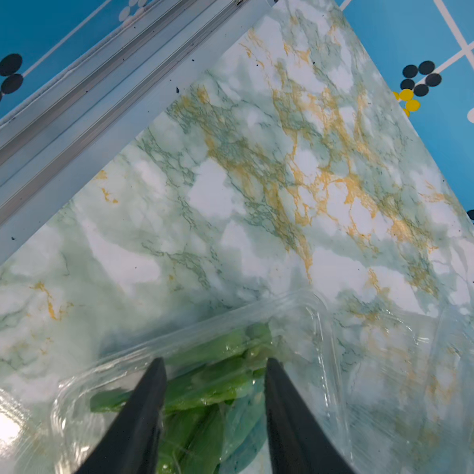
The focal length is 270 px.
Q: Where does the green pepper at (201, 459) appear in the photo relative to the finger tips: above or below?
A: below
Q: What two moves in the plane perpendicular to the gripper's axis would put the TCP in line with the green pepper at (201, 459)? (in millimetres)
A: left 6 millimetres, then down 127 millimetres
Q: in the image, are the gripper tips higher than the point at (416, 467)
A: yes
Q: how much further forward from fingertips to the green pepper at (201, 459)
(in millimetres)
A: 30 millimetres
